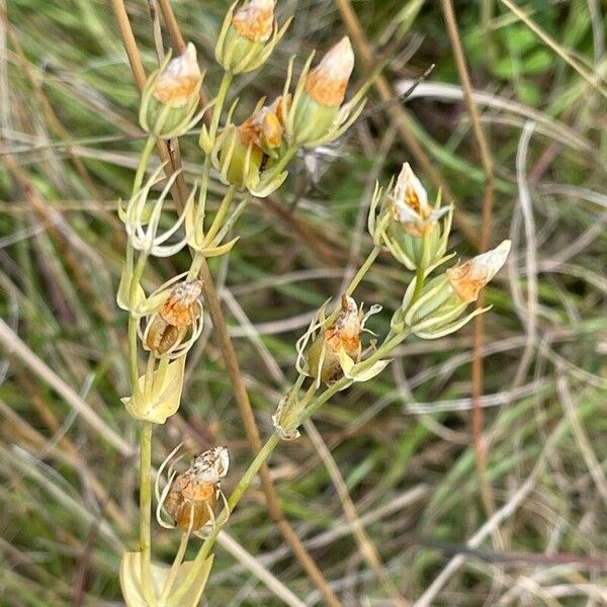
(1) Could you tell me how long the spent flower at (449, 295) is in the real world?
Solution: 15 millimeters
(2) What does the spent flower at (449, 295) measure across?
Solution: 6 millimeters
(3) The spent flower at (449, 295) is how far from the curled dried petal tip at (332, 75)?
Solution: 27 millimeters
